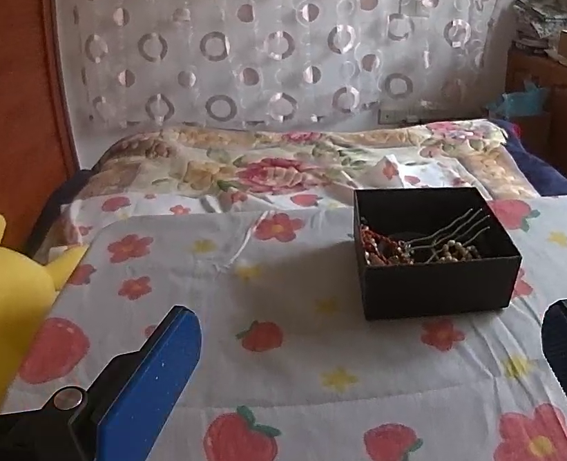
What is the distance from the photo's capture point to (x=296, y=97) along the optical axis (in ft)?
6.927

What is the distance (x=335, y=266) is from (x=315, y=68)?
1.839 meters

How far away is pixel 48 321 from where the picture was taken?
0.357 meters

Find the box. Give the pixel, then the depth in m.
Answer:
(434, 291), 0.316 m

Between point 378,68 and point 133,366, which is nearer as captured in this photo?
point 133,366

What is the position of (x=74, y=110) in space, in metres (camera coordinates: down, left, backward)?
(-0.609, 1.178, -2.070)

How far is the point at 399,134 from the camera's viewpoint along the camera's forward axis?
1413 mm

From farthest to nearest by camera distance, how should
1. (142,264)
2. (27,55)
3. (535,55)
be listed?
(535,55), (27,55), (142,264)

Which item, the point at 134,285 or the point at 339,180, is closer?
the point at 134,285

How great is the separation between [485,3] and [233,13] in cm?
130.9

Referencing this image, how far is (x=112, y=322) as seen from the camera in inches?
14.06

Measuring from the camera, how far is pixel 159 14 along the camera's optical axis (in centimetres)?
185.1

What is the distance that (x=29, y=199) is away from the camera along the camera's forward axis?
3.265 ft

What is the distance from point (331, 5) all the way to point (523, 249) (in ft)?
6.059

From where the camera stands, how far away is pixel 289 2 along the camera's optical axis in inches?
72.82

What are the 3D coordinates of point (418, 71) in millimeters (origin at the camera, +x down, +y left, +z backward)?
(-829, -689, -2023)

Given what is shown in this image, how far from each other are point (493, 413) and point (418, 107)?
2.112 m

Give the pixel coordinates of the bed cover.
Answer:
(373, 408)

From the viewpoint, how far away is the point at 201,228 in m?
0.484
